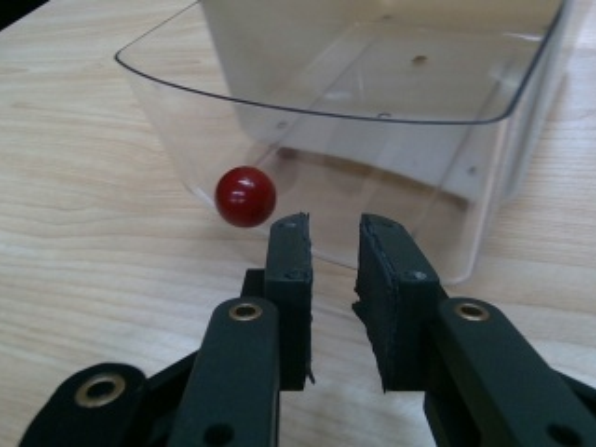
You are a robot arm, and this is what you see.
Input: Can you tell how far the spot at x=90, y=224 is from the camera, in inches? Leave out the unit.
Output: 8.2
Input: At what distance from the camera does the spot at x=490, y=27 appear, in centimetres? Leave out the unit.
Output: 26.5
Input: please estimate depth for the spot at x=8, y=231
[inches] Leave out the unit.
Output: 8.5
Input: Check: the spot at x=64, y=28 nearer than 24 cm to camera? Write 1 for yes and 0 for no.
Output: 0
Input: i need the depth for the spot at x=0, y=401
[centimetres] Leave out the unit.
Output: 15.1
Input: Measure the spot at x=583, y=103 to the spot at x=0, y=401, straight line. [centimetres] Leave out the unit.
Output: 28.7
